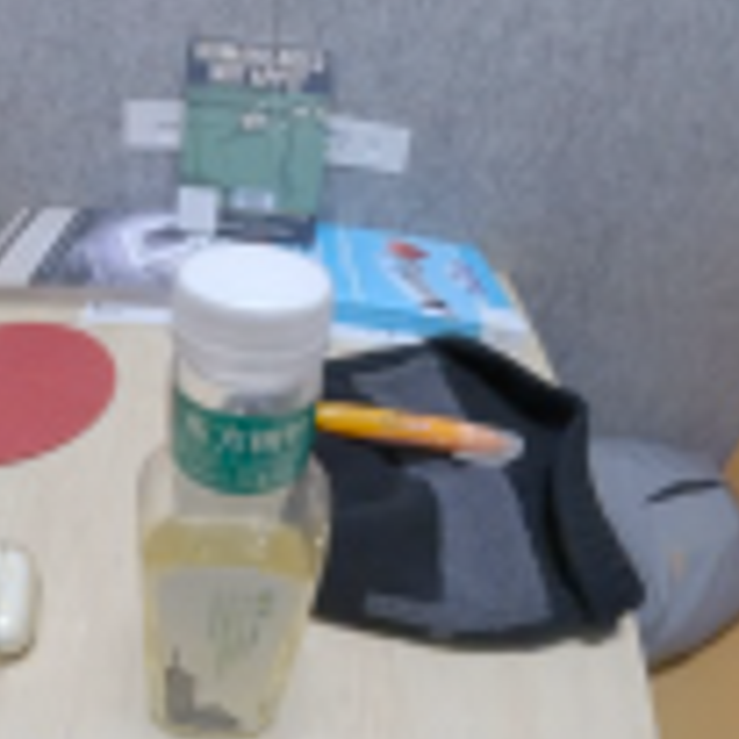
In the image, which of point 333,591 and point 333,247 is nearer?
point 333,591

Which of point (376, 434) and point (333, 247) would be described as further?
point (333, 247)

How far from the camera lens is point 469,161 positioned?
66.3cm

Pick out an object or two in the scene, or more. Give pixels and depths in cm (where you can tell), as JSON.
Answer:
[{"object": "clear plastic bottle", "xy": [240, 498]}, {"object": "red round mat", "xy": [3, 391], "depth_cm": 38.7}, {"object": "sign stand", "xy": [254, 139], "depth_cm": 57.7}, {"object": "orange pen", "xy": [412, 434], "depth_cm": 37.1}, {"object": "black cloth", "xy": [477, 527], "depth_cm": 33.5}]

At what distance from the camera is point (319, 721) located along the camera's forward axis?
0.820ft

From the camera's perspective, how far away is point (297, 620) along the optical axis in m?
0.190

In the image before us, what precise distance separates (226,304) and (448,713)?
0.759 ft

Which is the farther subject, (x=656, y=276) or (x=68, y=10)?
(x=656, y=276)

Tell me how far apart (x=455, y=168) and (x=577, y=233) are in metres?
0.173

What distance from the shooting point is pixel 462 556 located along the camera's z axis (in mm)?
316

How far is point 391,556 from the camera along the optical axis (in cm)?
29.6

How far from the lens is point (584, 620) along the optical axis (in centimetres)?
31.1

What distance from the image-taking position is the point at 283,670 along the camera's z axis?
20.8cm

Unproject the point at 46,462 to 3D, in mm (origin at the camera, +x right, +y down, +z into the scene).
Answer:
(-195, 53, 343)

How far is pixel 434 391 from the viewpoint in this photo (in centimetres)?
43.3

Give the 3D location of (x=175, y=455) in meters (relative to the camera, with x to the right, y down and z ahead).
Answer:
(-0.053, 0.023, 0.165)

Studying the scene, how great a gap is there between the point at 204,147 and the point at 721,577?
71.7cm

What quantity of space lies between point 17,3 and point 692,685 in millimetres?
1078
